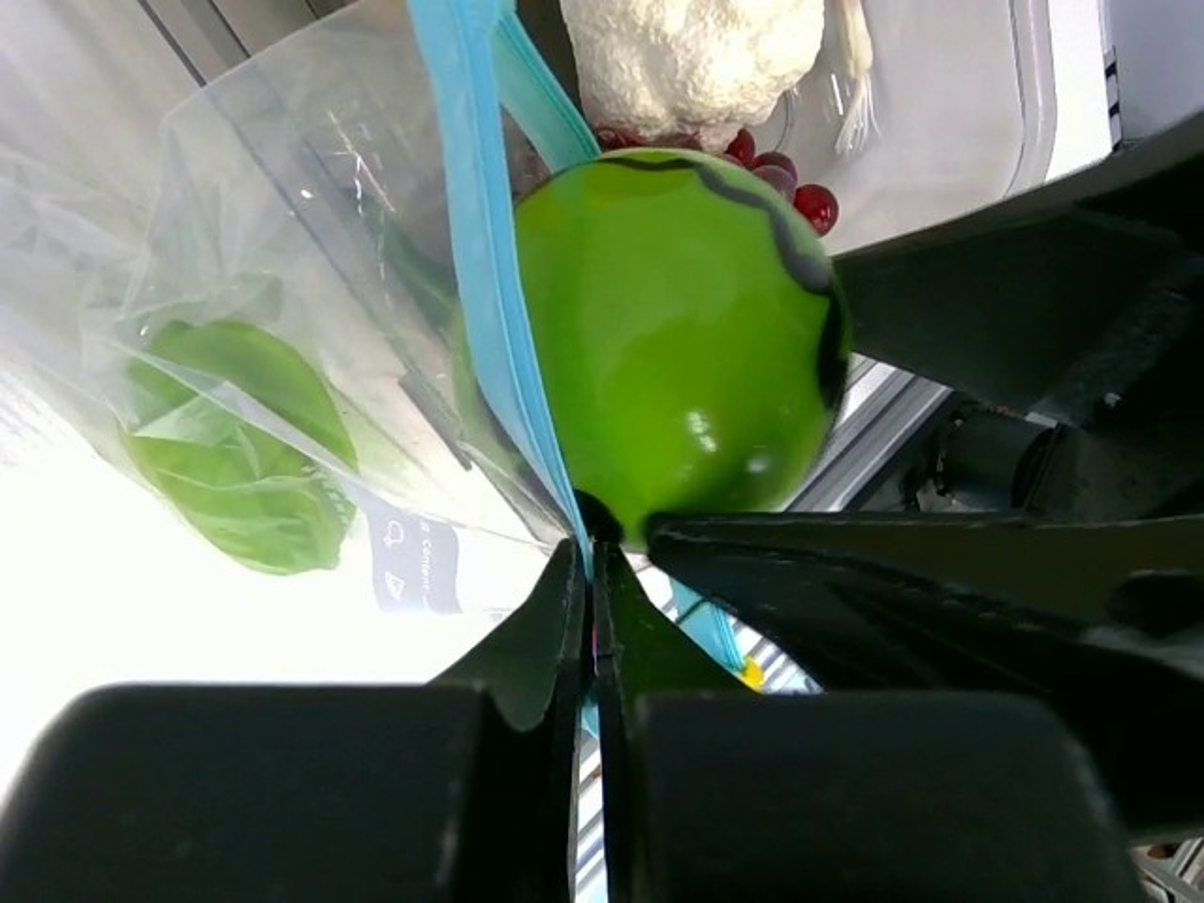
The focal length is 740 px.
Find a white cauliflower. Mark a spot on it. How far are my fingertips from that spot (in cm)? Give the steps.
Where the fingertips would meet: pixel (595, 553), depth ≈ 14.9 cm
White cauliflower: pixel (666, 66), depth ≈ 24.4 cm
Forward = object depth - fingertip depth = 24.4 - 14.9 = 9.5 cm
Right of the fingertips ≈ 2.3 cm
Down from the fingertips ≈ -15.0 cm
Total distance = √(forward² + right² + down²) = √(9.5² + 2.3² + (-15.0)²) = 17.9 cm
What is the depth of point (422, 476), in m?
0.306
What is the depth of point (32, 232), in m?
0.226
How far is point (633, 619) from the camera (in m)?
0.097
